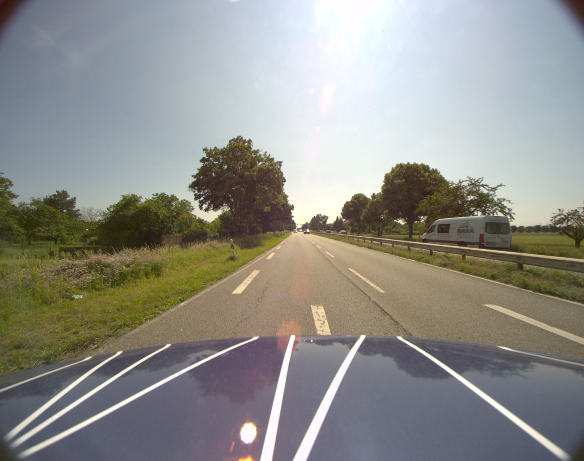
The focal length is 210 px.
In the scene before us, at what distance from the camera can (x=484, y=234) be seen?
13.3m

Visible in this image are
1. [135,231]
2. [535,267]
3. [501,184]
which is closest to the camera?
[535,267]

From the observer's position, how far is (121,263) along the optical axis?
6.29 m

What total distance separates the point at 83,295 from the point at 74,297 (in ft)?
0.65

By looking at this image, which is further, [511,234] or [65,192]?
[65,192]

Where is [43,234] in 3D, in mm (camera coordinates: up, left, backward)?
(-548, 35238, -29562)

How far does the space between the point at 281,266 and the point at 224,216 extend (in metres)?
46.9

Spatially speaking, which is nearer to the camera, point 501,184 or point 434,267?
point 434,267

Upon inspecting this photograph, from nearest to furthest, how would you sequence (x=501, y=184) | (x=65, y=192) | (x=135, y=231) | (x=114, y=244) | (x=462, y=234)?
(x=462, y=234) → (x=114, y=244) → (x=135, y=231) → (x=501, y=184) → (x=65, y=192)

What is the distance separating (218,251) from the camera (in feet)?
42.4

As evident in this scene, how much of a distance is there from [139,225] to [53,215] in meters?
29.6

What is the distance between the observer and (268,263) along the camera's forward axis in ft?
34.1

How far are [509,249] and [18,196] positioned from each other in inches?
2469

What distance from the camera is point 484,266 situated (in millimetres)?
7531

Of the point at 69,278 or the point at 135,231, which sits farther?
the point at 135,231

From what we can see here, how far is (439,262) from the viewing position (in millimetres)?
8546

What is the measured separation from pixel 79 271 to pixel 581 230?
4694 centimetres

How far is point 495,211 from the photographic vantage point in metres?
22.2

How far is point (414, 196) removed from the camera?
33.2 metres

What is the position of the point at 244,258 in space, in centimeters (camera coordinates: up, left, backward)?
(-162, 276, -1206)

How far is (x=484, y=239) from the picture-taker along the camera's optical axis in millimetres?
13262

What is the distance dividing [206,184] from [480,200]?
29.7 metres

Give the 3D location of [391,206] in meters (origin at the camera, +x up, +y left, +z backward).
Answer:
(4.09, -16.84, -34.87)
